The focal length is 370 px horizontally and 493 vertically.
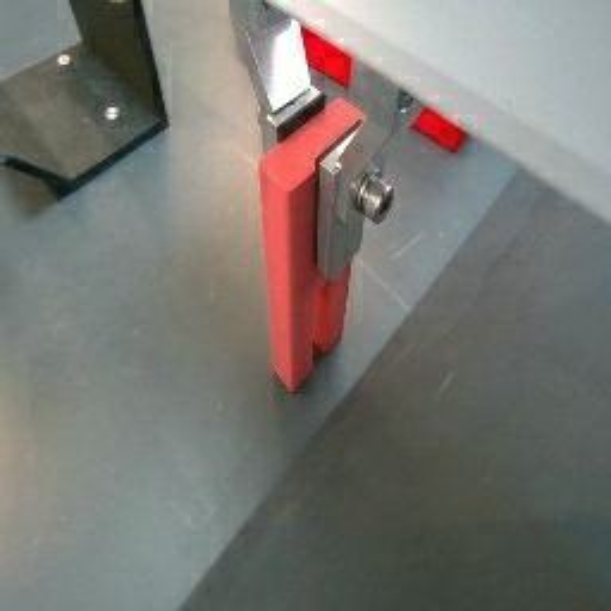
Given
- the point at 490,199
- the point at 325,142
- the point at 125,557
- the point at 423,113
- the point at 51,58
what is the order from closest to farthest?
the point at 325,142, the point at 125,557, the point at 490,199, the point at 423,113, the point at 51,58

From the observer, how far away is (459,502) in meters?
0.106

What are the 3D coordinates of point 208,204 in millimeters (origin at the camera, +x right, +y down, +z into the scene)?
(-60, -51, 250)

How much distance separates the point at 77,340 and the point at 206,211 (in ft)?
0.318

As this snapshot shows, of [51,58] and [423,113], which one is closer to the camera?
[423,113]

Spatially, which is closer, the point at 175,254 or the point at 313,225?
the point at 313,225

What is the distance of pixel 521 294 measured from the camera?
0.520ft

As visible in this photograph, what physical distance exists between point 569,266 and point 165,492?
0.191 metres

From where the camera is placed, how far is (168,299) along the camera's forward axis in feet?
0.711

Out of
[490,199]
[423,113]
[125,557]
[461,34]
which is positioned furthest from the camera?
[423,113]

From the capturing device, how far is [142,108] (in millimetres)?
282

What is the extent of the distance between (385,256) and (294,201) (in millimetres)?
126

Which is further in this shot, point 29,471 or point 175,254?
point 175,254

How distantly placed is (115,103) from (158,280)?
0.136 meters

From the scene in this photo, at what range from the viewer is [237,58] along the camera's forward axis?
328 mm

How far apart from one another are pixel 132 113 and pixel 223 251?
0.124 meters

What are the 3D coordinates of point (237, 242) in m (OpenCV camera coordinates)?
(-0.039, -0.030, 0.237)

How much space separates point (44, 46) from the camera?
0.329 m

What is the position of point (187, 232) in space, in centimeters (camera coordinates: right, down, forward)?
(-7.2, -3.5, 23.9)

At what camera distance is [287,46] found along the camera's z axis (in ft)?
0.409

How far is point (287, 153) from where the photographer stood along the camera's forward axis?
125 millimetres

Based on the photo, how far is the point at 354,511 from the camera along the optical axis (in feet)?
0.421

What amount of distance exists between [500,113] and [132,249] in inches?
8.60
